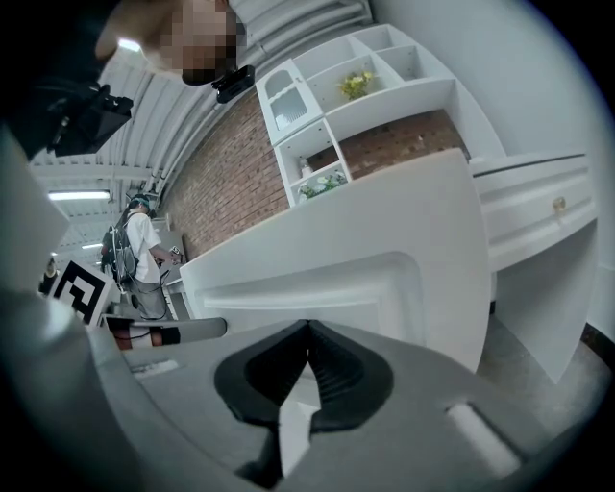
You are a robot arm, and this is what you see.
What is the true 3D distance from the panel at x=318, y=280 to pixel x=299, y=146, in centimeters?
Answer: Just about 82.0 cm.
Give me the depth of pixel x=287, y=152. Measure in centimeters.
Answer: Somewhere near 70.7 cm.
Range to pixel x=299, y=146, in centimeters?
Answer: Depth: 69.2 cm.
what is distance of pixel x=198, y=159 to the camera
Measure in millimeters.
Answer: It's 1495 mm away.
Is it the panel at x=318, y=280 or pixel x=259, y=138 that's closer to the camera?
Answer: That would be the panel at x=318, y=280.
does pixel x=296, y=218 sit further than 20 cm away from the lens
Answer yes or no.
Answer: No
